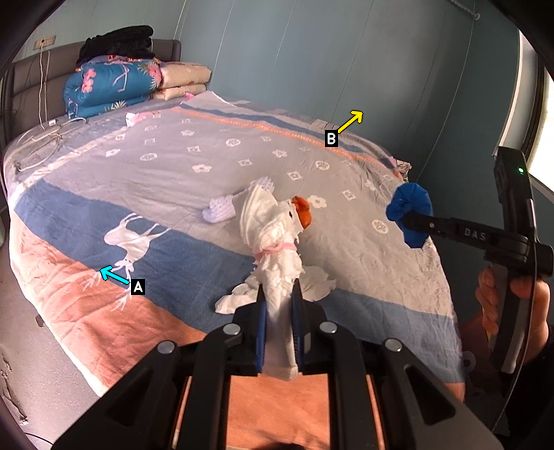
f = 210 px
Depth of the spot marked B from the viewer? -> 140.0 centimeters
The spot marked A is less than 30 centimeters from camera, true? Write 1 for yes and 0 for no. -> 1
